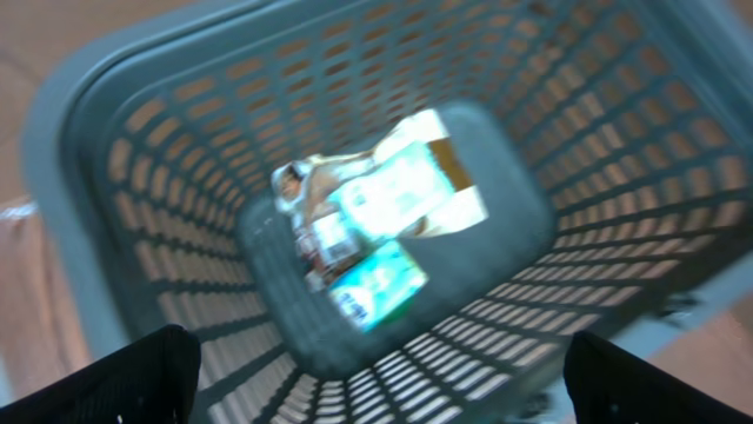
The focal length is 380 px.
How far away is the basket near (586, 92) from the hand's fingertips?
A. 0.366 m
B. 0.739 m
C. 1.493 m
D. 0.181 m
A
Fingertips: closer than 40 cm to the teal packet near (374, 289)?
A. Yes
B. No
A
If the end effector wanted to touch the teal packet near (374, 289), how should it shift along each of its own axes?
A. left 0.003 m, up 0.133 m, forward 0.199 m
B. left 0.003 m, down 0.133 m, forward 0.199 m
B
